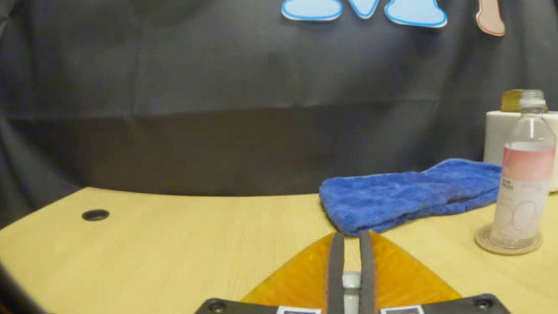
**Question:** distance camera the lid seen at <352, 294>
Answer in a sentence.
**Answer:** Seen from the camera, the lid seen at <352, 294> lies at a depth of 87 millimeters.

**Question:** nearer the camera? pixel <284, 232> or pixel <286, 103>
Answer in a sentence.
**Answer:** Of pixel <286, 103> and pixel <284, 232>, the one nearer the lens is pixel <284, 232>.

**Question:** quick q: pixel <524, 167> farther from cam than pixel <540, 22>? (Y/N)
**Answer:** N

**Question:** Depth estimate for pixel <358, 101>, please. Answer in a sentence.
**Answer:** The distance from the camera to pixel <358, 101> is 502 millimeters.

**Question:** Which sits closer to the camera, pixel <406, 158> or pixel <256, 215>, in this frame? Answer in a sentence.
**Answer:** In this photo, of pixel <406, 158> and pixel <256, 215>, the one closer to the camera is pixel <256, 215>.

